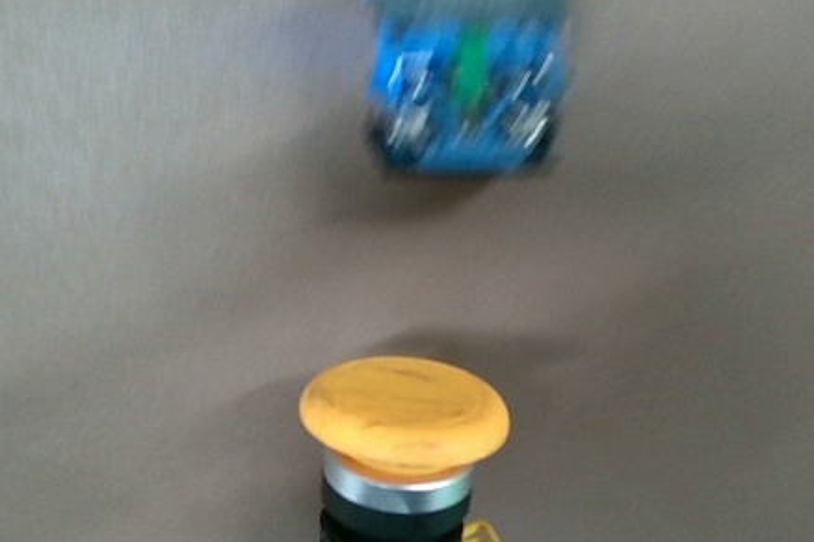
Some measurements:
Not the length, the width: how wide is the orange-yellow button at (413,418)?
40 mm
